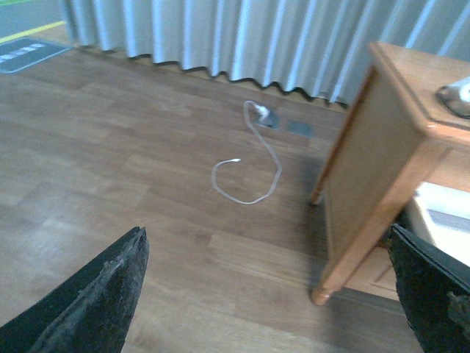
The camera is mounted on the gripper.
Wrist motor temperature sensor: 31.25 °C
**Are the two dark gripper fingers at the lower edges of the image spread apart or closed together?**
Spread apart

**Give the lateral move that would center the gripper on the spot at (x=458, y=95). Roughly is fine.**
29 centimetres right.

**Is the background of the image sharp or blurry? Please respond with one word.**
Blurry

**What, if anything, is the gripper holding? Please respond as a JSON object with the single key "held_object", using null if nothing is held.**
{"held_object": null}

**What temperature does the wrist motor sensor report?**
The wrist motor sensor reports a temperature of 31.25 °C.

